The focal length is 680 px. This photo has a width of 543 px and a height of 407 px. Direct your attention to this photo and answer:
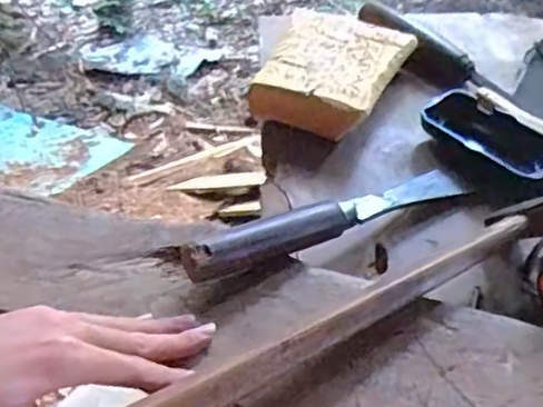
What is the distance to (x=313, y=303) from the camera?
43.7 cm

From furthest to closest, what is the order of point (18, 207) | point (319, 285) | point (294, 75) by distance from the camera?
point (294, 75) > point (18, 207) > point (319, 285)

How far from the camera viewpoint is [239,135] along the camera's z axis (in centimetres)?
257.0

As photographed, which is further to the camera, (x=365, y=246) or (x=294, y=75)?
(x=294, y=75)

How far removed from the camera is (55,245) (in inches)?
18.91

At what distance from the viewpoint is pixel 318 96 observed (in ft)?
1.819

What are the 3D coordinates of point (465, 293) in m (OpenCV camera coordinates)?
(0.133, 0.062, 0.474)

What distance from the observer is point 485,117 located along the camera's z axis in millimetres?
576

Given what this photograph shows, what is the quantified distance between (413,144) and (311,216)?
16.1 centimetres

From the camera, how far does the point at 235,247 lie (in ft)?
1.441

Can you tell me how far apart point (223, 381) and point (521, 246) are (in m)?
0.244

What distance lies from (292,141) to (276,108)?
3.2cm

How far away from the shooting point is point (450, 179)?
1.771ft

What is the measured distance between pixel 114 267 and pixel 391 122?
0.894 ft

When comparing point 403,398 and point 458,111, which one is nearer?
point 403,398

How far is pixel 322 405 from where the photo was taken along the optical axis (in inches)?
15.76

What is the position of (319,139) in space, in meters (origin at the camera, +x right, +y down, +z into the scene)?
(0.040, -0.054, 0.571)

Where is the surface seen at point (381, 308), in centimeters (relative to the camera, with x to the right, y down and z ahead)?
(6.6, 6.4, 41.5)

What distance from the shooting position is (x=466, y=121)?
1.910 feet

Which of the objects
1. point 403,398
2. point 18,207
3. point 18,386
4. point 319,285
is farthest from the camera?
point 18,207

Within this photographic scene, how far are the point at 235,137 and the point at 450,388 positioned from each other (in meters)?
2.180

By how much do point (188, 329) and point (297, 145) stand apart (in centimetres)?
21.0

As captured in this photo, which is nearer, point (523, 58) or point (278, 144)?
point (278, 144)
